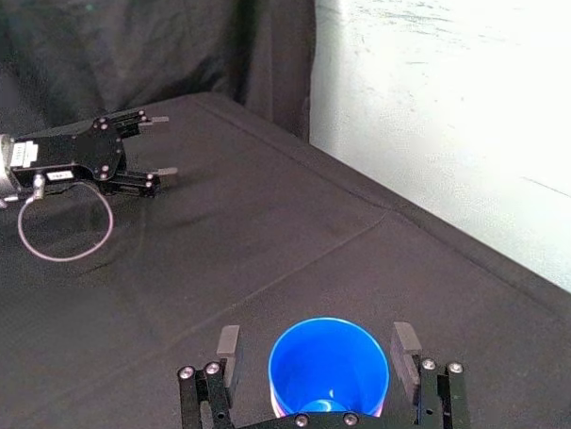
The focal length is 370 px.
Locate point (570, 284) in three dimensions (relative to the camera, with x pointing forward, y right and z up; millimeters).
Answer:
(602, 475, -116)

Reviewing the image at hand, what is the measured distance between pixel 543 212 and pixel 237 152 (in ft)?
1.686

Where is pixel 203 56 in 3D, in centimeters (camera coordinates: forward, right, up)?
(77.5, -17.1, 32.9)

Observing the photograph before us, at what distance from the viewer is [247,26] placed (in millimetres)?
768

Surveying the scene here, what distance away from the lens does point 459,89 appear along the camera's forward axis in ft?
2.124

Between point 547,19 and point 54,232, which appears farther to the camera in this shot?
point 547,19

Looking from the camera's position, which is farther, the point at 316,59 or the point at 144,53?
the point at 316,59

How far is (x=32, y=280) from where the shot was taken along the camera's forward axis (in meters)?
0.403

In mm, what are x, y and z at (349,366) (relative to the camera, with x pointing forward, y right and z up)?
(234, 41, -97)

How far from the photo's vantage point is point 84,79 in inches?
28.40

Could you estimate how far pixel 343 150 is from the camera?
3.256 ft

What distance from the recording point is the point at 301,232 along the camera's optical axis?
446 millimetres

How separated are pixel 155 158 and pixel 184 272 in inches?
10.97

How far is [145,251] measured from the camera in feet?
1.418

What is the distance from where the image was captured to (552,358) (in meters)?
0.301

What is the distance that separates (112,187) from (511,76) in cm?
58.9

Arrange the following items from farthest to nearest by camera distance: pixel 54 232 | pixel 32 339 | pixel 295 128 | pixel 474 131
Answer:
1. pixel 295 128
2. pixel 474 131
3. pixel 54 232
4. pixel 32 339

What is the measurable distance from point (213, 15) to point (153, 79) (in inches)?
6.98

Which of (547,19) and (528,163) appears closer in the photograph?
(547,19)

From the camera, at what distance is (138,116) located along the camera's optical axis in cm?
41.3

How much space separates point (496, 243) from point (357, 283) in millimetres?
456

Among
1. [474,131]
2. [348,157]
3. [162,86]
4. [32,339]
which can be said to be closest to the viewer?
[32,339]

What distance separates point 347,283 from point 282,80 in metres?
0.590
